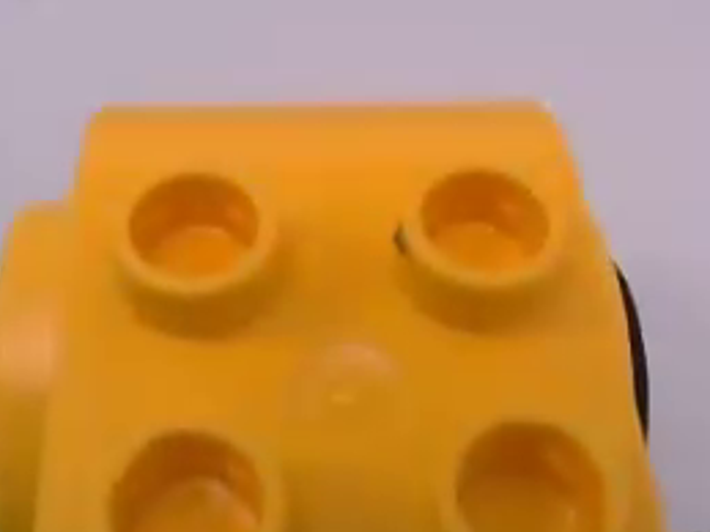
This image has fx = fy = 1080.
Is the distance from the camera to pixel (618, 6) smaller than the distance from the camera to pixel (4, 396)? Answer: Nope.
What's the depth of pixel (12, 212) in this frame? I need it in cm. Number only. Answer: 14.0
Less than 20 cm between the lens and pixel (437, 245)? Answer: Yep.
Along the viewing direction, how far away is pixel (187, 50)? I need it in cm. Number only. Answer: 15.6
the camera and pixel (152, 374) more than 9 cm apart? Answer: Nope.
